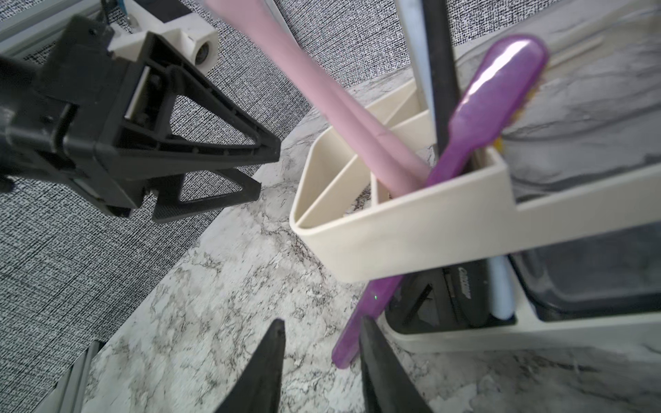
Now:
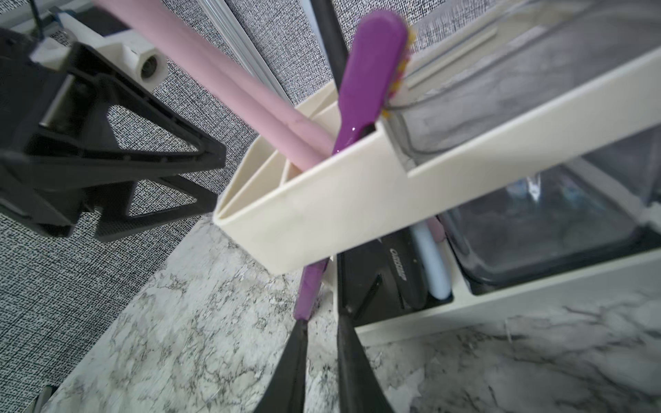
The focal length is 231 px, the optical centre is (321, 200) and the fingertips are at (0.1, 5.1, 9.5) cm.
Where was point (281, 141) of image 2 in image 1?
[370, 154]
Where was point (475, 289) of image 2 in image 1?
[541, 314]
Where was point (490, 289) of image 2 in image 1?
[559, 317]
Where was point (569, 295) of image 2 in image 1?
[653, 335]
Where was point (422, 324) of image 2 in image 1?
[478, 341]
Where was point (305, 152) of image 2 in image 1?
[391, 168]
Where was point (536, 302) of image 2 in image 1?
[614, 337]
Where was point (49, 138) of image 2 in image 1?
[133, 131]
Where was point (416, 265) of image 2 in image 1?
[485, 286]
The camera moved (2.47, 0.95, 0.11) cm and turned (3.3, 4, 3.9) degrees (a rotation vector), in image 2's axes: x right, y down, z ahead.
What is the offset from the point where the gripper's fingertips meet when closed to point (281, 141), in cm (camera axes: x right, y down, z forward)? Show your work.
Match in image 1: (370, 154)
Lens distortion: small
With the camera's turn undone = (370, 154) rotated by (-3.3, -4, -3.9) degrees = (350, 166)
Disparity in x = 350 - 281 = 69 px
Pixels from centre = 350 - 321 = 29 px
Depth = (focal length * move right - pixels from centre * move ahead) / disparity = (231 * 2.47 - 29 * 0.11) / 69 = (570.57 - 3.19) / 69 = 567.38 / 69 = 8.2 cm
Right of the camera = (x - centre x) * depth / focal length = (281 - 321) * 8.2 / 231 = -1.4 cm
Down from the camera = (y - centre y) * depth / focal length = (141 - 200) * 8.2 / 231 = -2.1 cm
From the fingertips = (right, down, depth) - fingertips = (-1.4, -2.1, 8.2) - (0.1, 5.1, 9.5) = (-1.5, -7.2, -1.3) cm
Between the fingers? no
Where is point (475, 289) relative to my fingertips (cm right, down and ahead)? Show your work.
Match in image 1: (541, 314)
Lens distortion: small
With the camera's turn undone = (541, 314) rotated by (-3.3, -4, -3.9) degrees = (525, 309)
Disparity in x = 525 - 475 = 50 px
Pixels from centre = 525 - 321 = 204 px
Depth = (focal length * move right - pixels from centre * move ahead) / disparity = (231 * 2.47 - 204 * 0.11) / 50 = (570.57 - 22.44) / 50 = 548.13 / 50 = 11.0 cm
Right of the camera ≈ 7.3 cm
Down from the camera ≈ 3.9 cm
From the fingertips = (right, down, depth) - fingertips = (7.3, 3.9, 11.0) - (0.1, 5.1, 9.5) = (7.2, -1.2, 1.5) cm
Between the fingers? no
